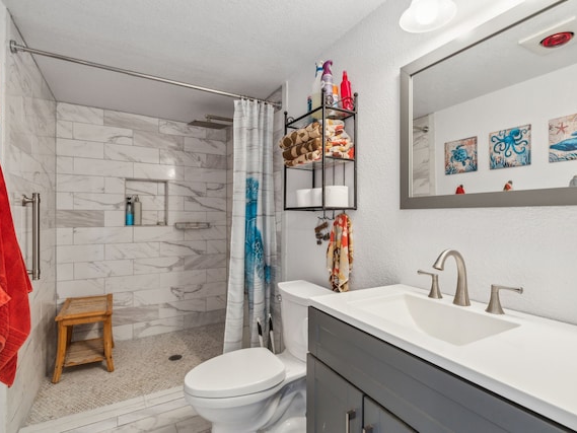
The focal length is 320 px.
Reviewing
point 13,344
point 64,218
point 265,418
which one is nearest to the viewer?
point 13,344

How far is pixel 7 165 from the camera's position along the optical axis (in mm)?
1617

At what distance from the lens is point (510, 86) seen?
40.4 inches

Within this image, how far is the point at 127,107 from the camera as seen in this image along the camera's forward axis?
10.2ft

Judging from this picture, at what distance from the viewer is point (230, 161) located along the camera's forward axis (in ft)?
12.2

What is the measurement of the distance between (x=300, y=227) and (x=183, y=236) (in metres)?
1.84

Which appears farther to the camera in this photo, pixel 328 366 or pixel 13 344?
pixel 13 344

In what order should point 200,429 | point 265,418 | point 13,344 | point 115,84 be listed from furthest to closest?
1. point 115,84
2. point 200,429
3. point 265,418
4. point 13,344

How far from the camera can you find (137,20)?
173 centimetres

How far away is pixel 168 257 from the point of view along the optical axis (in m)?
3.47

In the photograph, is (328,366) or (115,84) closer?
(328,366)

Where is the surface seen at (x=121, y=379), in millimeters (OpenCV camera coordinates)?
(-1282, 1255, 2475)

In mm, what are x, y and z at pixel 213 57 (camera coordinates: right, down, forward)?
(-494, -1054, 2112)

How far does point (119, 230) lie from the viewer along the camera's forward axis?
3249 mm

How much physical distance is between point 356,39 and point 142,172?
8.30 ft

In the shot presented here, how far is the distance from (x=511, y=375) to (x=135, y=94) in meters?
3.08

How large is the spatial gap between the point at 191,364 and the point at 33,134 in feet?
6.82

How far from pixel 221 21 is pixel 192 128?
6.56 feet

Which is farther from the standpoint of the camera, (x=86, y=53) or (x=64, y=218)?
(x=64, y=218)

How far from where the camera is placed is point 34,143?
2.22m

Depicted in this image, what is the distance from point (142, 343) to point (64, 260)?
1.08 meters

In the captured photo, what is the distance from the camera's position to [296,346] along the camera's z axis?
5.81 ft

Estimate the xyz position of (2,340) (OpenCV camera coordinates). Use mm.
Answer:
(-1078, 468, 1231)
